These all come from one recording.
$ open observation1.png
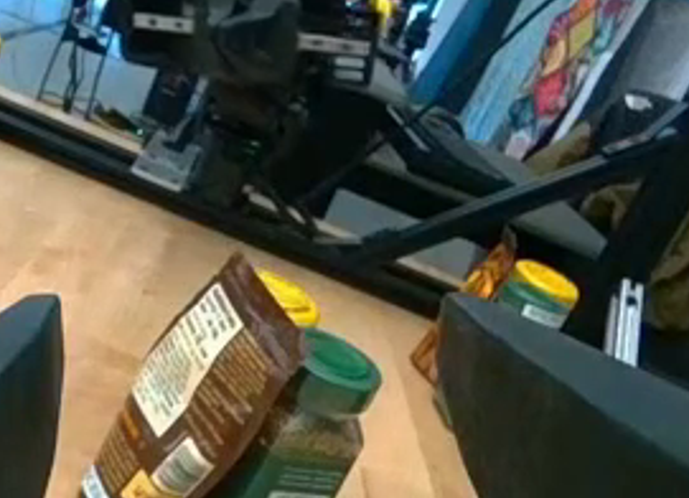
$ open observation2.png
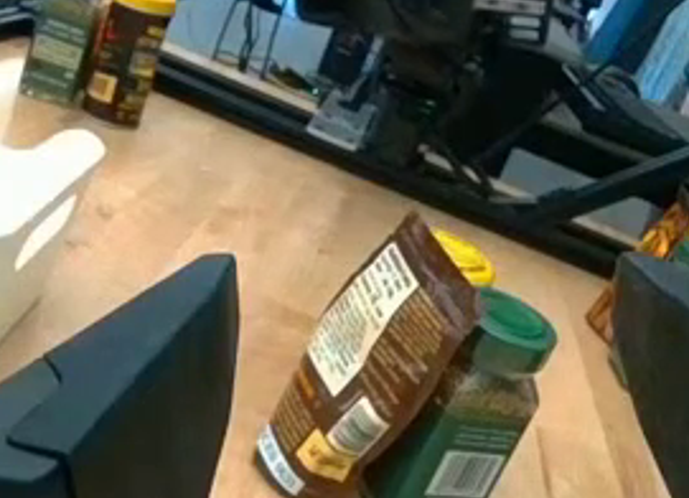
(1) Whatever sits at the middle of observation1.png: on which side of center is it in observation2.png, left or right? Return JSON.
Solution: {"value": "right"}
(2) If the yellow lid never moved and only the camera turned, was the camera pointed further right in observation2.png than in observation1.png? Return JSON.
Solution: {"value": "no"}
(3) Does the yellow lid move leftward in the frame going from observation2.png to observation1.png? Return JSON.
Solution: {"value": "yes"}
